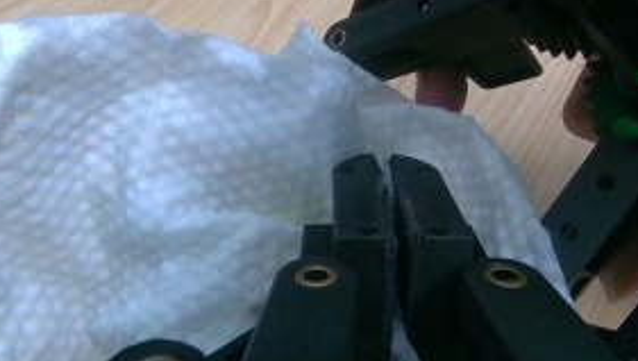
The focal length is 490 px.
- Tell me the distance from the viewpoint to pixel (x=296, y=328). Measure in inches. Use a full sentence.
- The depth of pixel (x=296, y=328) is 2.4 in.
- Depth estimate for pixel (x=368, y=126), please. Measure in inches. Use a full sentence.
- Pixel (x=368, y=126) lies at roughly 4.0 in from the camera.
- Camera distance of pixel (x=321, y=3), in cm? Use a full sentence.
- Pixel (x=321, y=3) lies at roughly 28.9 cm from the camera.
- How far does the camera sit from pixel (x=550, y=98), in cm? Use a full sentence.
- The camera is separated from pixel (x=550, y=98) by 25.1 cm.
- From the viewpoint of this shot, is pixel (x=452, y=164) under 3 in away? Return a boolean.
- false
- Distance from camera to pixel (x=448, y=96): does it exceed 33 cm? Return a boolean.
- false
